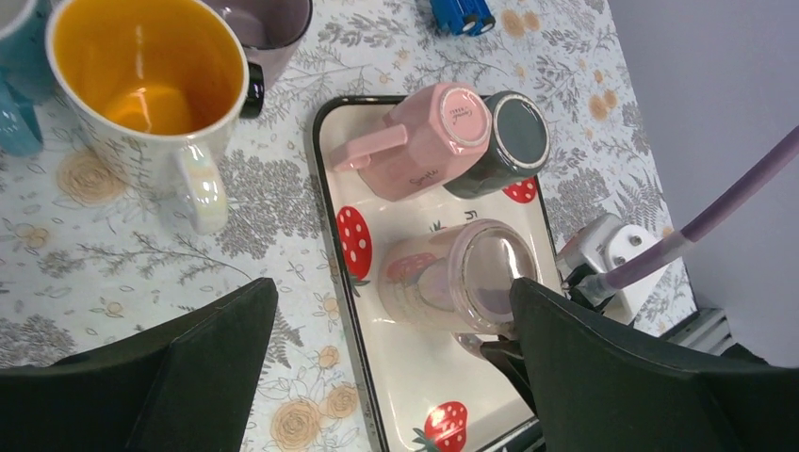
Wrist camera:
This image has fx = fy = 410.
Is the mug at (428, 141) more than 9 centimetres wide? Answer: No.
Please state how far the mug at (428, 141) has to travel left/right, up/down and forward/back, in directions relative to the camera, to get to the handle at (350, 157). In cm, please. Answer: Left by 5.9 centimetres / down by 0.9 centimetres / forward by 1.7 centimetres.
